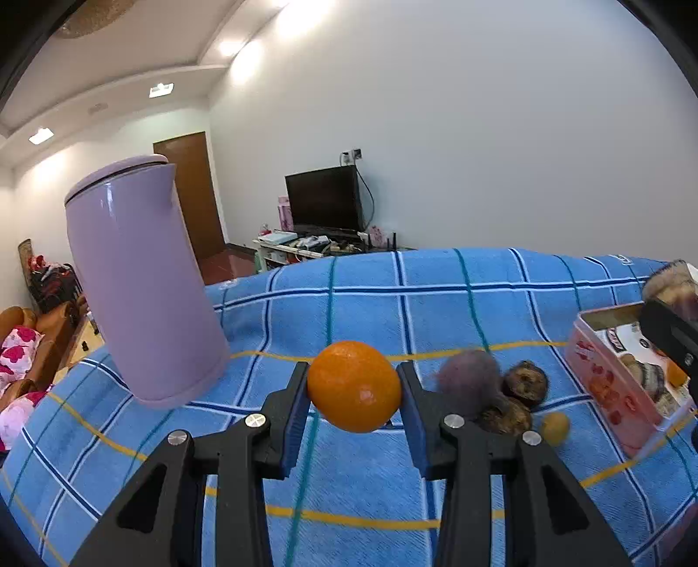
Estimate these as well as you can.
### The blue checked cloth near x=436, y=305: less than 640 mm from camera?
Yes

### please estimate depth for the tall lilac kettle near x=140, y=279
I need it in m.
0.170 m

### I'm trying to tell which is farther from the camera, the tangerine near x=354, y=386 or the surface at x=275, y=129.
The surface at x=275, y=129

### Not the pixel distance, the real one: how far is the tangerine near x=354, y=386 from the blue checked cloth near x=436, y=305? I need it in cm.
20.7 cm

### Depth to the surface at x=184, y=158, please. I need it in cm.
313.4 cm

